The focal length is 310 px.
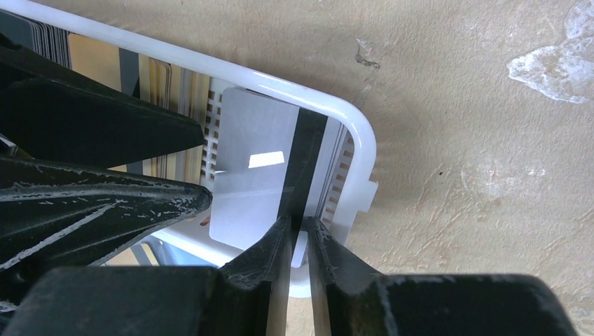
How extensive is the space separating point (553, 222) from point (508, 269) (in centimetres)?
3.3

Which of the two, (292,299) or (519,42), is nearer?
(519,42)

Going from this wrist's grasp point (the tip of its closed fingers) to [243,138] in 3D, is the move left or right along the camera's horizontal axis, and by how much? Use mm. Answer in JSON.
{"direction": "left", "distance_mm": 26}

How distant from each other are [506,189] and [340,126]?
0.292ft

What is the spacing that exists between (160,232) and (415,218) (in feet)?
0.47

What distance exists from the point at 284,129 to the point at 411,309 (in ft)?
0.37

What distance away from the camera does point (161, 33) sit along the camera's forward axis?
178 millimetres

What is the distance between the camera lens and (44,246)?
0.358 ft

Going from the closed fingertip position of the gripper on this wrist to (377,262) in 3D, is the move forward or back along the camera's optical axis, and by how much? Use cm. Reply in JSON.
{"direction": "forward", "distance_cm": 3.5}

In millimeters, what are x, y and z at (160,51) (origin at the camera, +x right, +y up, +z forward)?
(-63, 54, 134)

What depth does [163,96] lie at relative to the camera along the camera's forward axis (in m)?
0.16

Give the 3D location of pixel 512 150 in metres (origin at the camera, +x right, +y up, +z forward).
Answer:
(0.097, 0.010, 0.139)

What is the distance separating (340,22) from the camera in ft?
0.47

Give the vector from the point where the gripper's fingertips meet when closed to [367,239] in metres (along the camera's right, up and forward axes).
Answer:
(0.040, -0.014, 0.032)

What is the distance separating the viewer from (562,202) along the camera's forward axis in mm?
140

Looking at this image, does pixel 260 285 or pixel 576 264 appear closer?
pixel 260 285

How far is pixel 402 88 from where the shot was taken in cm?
14.6

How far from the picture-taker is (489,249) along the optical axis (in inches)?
6.24

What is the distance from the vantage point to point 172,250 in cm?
22.7

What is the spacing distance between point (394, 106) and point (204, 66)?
90 mm

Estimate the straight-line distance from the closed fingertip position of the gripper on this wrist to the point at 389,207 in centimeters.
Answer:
5.4

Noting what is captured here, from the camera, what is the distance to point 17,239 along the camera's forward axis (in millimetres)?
102

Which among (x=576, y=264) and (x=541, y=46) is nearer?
(x=541, y=46)

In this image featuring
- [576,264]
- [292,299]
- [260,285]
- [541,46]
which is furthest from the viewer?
[292,299]

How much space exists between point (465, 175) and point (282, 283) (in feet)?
0.35

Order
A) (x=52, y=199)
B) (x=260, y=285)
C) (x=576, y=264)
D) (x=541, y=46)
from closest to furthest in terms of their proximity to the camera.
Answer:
(x=260, y=285)
(x=52, y=199)
(x=541, y=46)
(x=576, y=264)

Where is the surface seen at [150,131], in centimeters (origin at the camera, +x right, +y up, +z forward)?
(-7.2, 1.9, 14.4)
